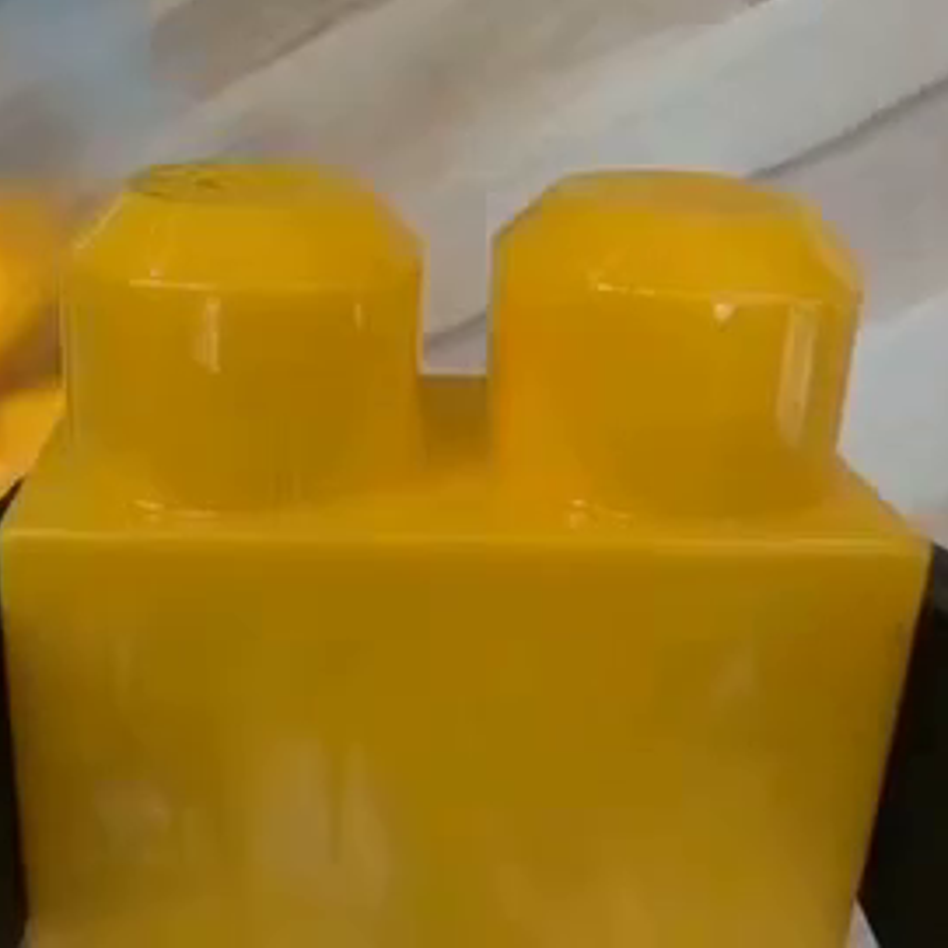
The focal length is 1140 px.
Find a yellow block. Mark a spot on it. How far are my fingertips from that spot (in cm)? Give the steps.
Where the fingertips would meet: pixel (433, 527), depth ≈ 11.0 cm
Yellow block: pixel (463, 631), depth ≈ 7.9 cm
Forward = object depth - fingertip depth = 7.9 - 11.0 = -3.1 cm
Right of the fingertips ≈ -0.1 cm
Down from the fingertips ≈ 0.2 cm
Total distance = √(forward² + right² + down²) = √((-3.1)² + (-0.1)² + 0.2²) = 3.1 cm
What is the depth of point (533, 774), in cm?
8.2
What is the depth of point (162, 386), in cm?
7.8
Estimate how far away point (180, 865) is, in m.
0.08
